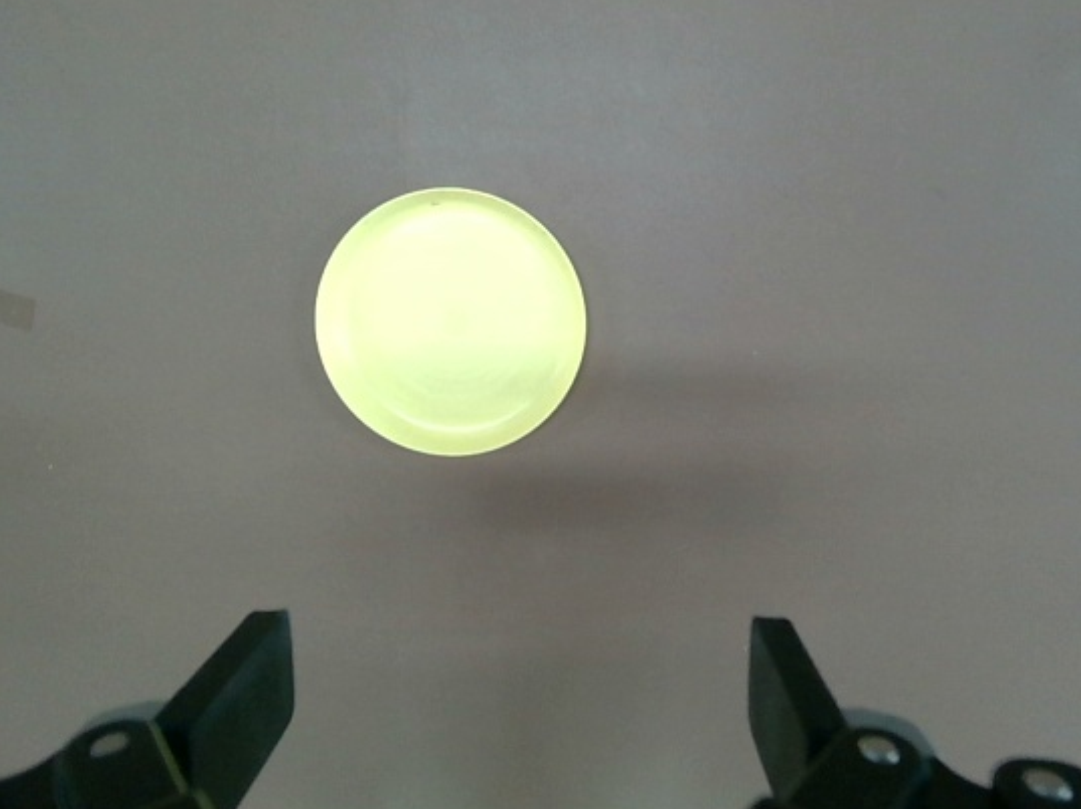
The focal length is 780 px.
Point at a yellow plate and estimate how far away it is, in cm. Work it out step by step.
Pixel: (449, 314)
Edges: (317, 320), (584, 320)
Size in the image = 584 − 317 = 267 px
Actual size ≈ 18.6 cm
Distance = focal length × actual size ÷ size in the image = 780 × 18.6 ÷ 267 = 54.3 cm
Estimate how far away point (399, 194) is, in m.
0.544
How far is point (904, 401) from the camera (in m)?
0.565
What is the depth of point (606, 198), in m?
0.546
